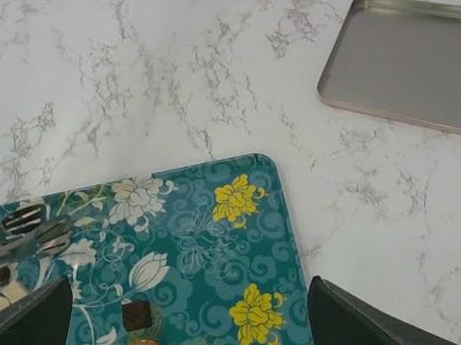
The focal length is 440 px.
**is the chocolate @ [135, 312] close enough for the fingertips if they can only reach 0.4 m?**
yes

**Robot gripper question: is the teal tray @ [192, 239] more than 0.18 m from the fingertips in a straight line?**
yes

